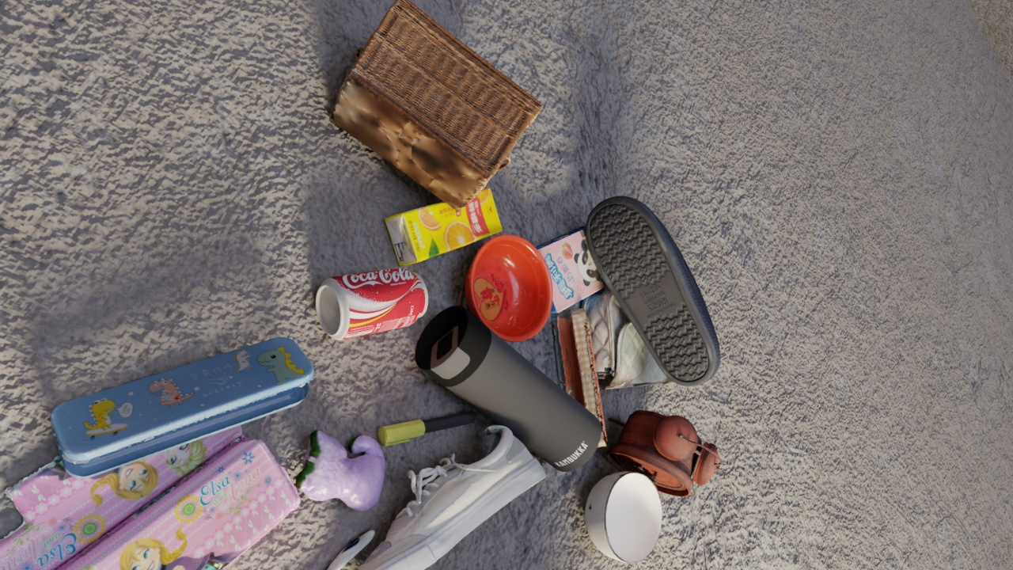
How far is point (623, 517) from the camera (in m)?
0.920
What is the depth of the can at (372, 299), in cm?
75.7
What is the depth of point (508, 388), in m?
0.809
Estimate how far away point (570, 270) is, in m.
0.966
